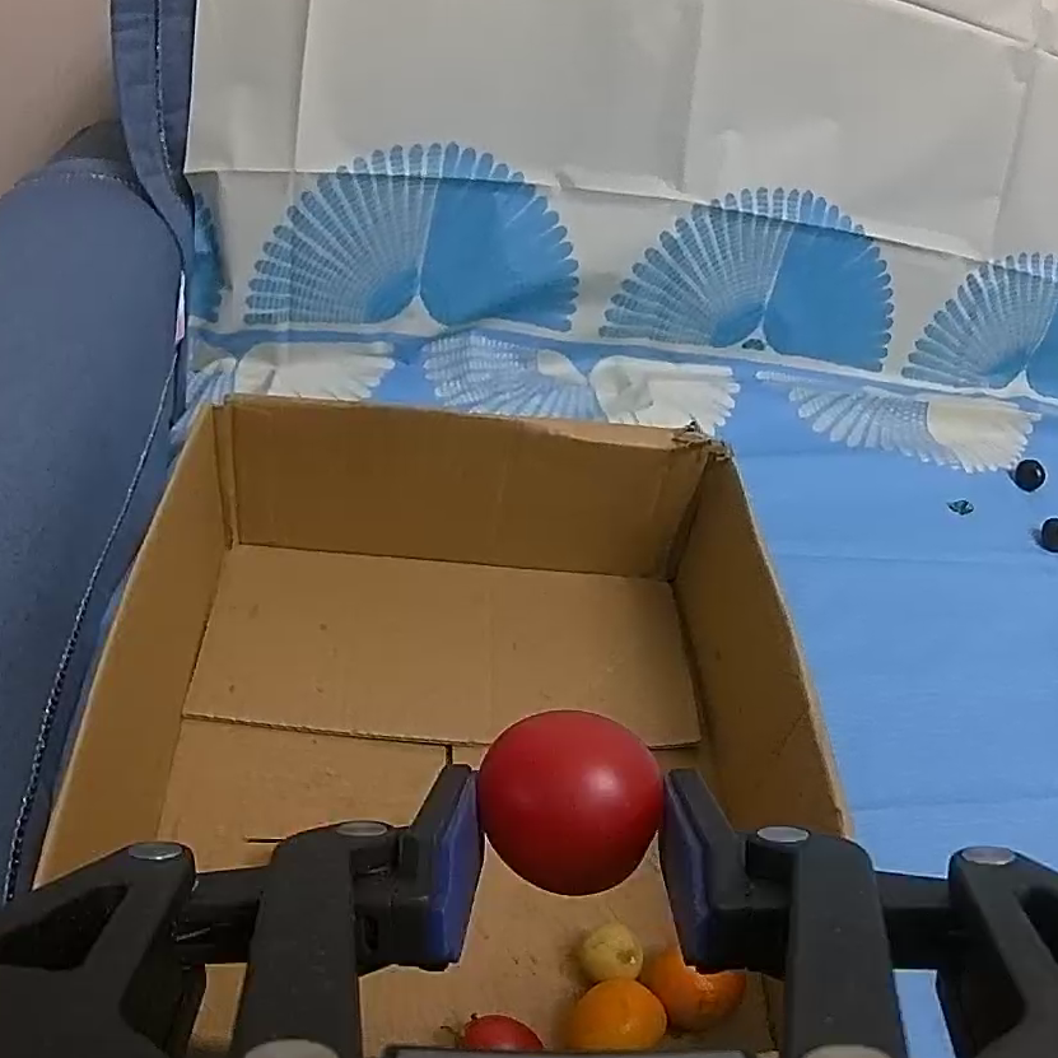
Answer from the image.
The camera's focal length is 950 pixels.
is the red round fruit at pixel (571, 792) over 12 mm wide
yes
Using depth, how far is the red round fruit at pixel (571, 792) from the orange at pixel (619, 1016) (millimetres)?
237 mm
